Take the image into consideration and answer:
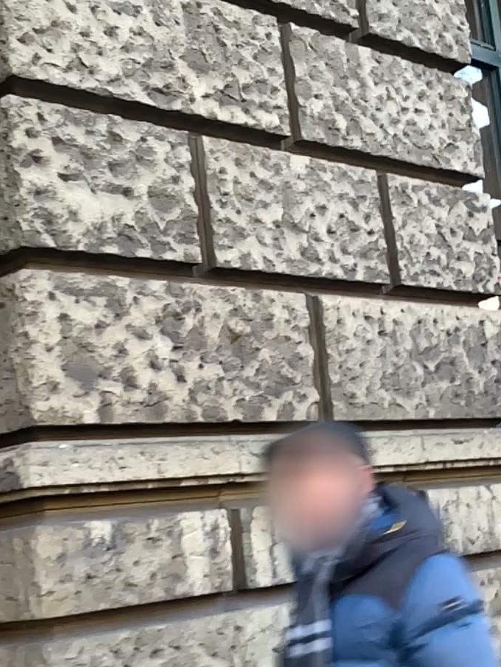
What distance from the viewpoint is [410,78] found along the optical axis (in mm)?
4713

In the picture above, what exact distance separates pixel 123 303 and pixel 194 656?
3.39ft

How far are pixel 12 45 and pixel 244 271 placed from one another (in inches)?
39.2

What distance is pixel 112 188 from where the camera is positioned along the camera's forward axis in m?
3.56

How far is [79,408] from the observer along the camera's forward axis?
3323 millimetres

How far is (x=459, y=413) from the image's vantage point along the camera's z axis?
444 centimetres

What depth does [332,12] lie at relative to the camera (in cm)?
443

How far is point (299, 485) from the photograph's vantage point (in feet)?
7.93

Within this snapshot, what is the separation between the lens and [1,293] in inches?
134

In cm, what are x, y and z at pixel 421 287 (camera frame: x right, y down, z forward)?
(65, -18, 444)

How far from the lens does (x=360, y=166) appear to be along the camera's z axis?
4.36 metres

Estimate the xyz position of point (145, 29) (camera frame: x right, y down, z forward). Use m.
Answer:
(-0.33, -0.97, 3.77)

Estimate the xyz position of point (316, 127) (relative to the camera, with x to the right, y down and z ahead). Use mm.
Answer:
(238, -746, 4231)

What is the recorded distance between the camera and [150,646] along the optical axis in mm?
3305
